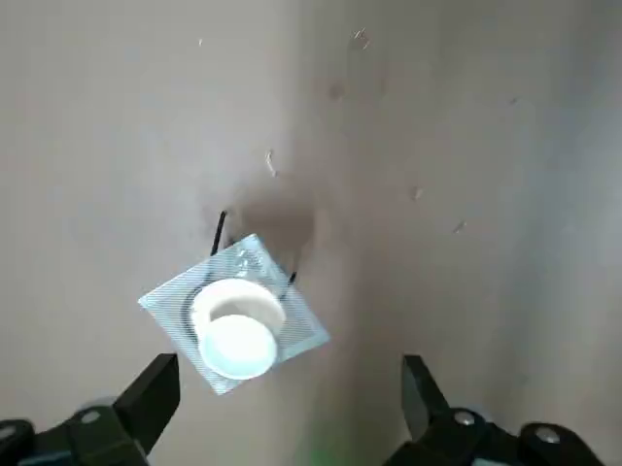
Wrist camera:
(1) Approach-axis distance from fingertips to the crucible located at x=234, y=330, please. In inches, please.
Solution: 6.5 in
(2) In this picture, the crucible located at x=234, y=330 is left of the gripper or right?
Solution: Left
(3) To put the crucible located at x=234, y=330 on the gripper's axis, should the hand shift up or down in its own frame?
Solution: Down
